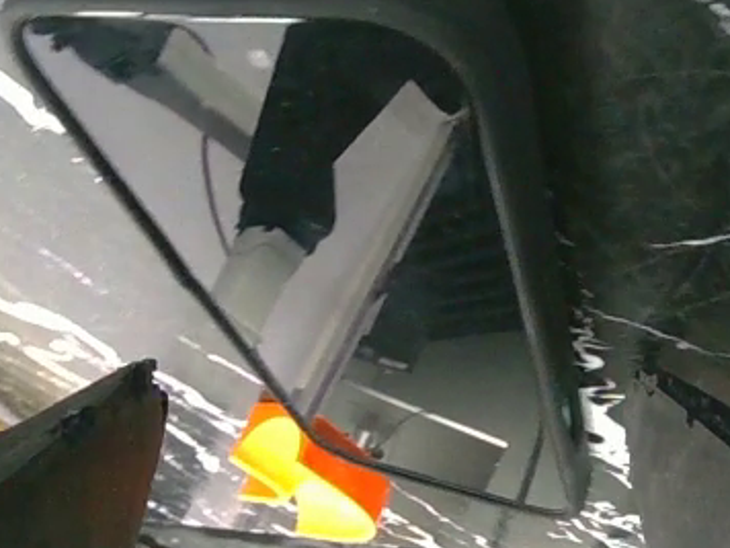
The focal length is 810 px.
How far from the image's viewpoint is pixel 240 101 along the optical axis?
11.0cm

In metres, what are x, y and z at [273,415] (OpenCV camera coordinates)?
(-0.026, 0.040, 0.232)

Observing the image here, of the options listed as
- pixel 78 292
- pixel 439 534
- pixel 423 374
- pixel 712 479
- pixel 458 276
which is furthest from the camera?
pixel 439 534

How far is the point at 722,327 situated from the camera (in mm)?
127

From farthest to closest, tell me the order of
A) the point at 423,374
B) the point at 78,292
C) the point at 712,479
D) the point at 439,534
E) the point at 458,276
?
the point at 439,534
the point at 78,292
the point at 423,374
the point at 458,276
the point at 712,479

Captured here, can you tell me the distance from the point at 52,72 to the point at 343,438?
0.405 feet

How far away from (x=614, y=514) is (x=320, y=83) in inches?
6.34

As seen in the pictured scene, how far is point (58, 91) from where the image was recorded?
4.82 inches

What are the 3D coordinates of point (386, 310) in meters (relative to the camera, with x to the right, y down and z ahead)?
(0.004, 0.007, 0.144)

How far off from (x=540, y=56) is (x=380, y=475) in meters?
0.17

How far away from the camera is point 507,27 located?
88 mm

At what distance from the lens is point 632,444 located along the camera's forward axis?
0.465ft

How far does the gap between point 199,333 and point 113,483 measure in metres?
0.09

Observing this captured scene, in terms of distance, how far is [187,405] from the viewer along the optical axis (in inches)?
10.85

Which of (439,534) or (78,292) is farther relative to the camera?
(439,534)

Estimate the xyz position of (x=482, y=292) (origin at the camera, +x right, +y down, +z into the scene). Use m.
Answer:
(0.019, 0.003, 0.126)

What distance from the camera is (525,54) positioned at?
97 mm

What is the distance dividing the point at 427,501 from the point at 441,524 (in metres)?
0.02

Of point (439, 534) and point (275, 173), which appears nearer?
point (275, 173)

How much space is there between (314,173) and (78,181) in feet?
0.24

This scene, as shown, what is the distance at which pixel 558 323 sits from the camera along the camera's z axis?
5.21 inches

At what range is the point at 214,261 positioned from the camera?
0.506ft
